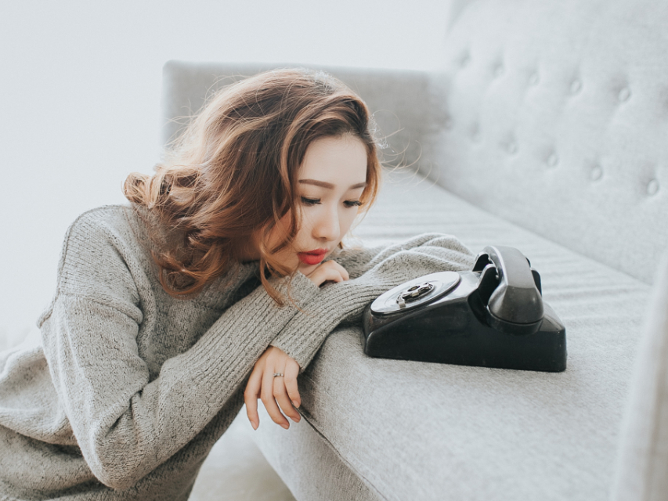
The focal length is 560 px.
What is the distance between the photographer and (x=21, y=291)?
1.66 meters

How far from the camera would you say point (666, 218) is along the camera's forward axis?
121cm

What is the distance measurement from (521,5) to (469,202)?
603mm

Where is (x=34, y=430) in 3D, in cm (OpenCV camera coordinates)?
(-44, 27, 84)

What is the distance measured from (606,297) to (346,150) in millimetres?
638

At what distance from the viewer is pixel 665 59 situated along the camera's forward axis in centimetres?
122

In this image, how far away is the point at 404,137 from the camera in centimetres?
193

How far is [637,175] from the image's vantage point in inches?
50.3

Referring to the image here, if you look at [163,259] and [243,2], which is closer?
[163,259]

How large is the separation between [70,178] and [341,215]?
1199 millimetres

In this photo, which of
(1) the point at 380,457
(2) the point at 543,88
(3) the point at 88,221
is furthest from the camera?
(2) the point at 543,88

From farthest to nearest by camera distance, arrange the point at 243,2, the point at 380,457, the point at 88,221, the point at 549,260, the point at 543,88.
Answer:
the point at 243,2
the point at 543,88
the point at 549,260
the point at 88,221
the point at 380,457

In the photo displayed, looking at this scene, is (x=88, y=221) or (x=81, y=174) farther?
(x=81, y=174)

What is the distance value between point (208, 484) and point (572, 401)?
2.78 feet

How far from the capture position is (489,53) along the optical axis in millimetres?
1748

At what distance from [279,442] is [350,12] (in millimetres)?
1718

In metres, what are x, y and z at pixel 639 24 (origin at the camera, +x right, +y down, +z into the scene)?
(0.71, -0.53, 1.29)

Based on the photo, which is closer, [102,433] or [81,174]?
[102,433]

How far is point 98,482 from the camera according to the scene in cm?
85

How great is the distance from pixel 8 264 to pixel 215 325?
1.16m

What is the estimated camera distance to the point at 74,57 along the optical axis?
1.64 metres

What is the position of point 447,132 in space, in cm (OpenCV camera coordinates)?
(38, -39, 187)

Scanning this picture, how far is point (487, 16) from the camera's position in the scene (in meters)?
1.80
